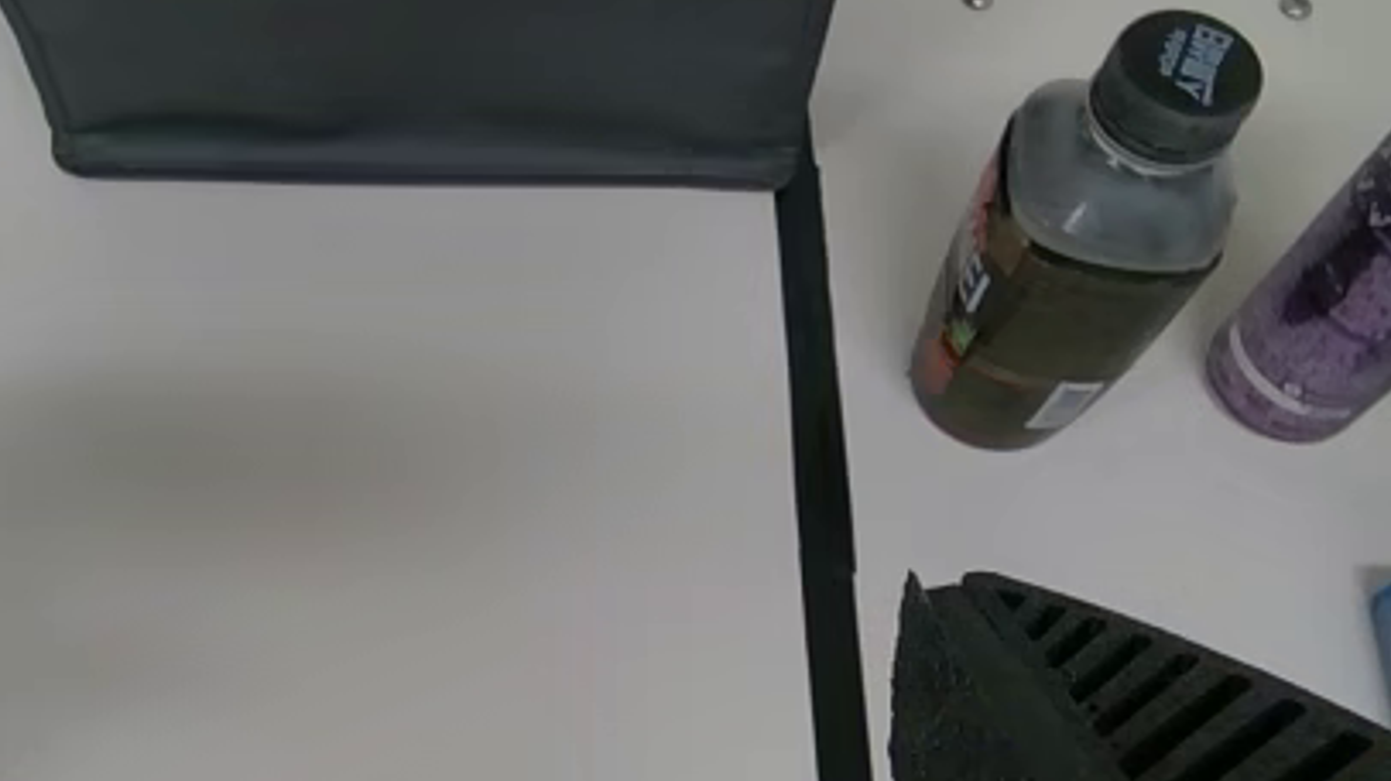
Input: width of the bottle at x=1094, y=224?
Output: That'd be about 2.8 inches.
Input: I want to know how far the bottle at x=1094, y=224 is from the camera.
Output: The bottle at x=1094, y=224 sits about 15.1 inches away.
